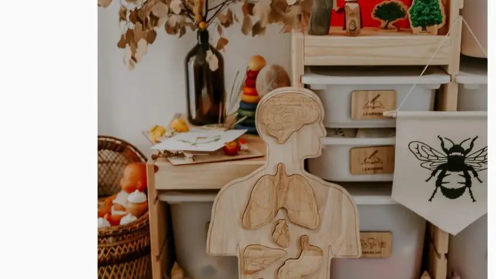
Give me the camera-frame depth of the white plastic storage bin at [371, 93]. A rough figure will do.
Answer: 1.9m
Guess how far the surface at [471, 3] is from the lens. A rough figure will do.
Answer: 1.9m
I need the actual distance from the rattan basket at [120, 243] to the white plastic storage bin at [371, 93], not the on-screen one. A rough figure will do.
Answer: 0.6m
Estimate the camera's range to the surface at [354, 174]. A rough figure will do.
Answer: 2.0m
